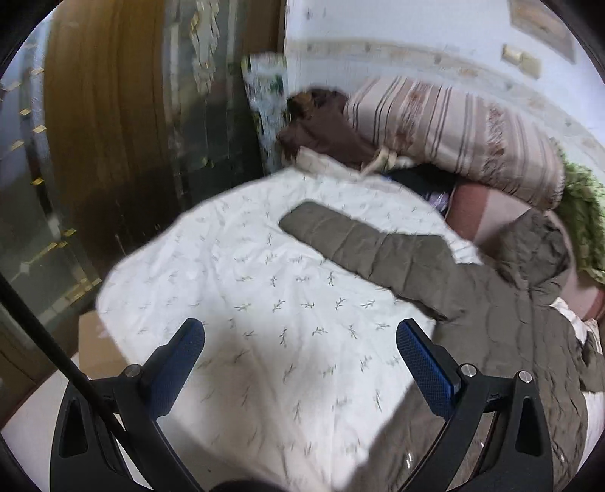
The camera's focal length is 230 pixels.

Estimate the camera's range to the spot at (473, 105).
Roughly 19.2 inches.

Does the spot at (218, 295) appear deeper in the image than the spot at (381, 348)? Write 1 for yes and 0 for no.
1

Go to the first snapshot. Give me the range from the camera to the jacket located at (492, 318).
11.8 inches, roughly.

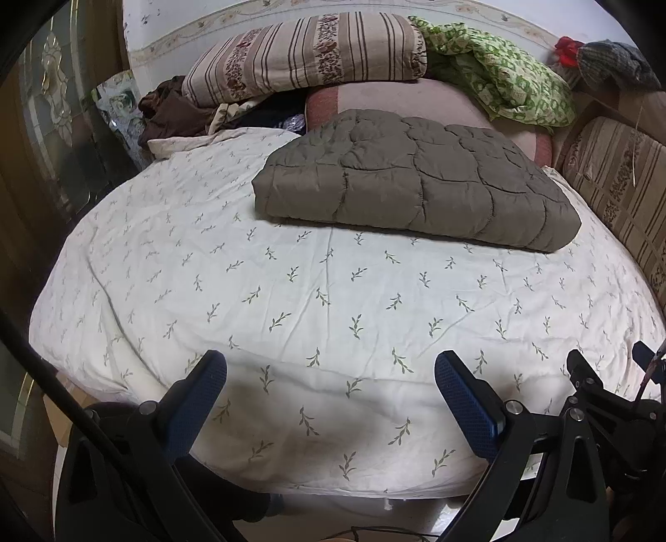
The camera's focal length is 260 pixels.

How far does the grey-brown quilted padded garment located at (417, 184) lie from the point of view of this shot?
Maybe 11.4 inches.

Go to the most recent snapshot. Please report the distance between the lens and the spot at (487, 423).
2.4 inches, roughly.

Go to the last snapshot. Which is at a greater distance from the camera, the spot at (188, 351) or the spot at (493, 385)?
The spot at (188, 351), it's more distant.

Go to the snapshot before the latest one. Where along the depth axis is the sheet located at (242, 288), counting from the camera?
Maybe 14.2 inches.

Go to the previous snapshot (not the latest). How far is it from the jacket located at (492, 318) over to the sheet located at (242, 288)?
That's roughly 17.3 inches.

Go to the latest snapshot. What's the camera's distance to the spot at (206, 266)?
Close to 12.0 inches.

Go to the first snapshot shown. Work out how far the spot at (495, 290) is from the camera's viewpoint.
Looks like 14.4 inches.

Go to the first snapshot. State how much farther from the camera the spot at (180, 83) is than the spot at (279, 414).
The gap is 14.2 inches.

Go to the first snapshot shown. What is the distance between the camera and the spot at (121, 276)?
13.8 inches, roughly.

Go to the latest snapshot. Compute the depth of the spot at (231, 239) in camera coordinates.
13.7 inches, roughly.

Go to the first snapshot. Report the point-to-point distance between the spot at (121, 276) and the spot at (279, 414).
The distance is about 14.8 inches.

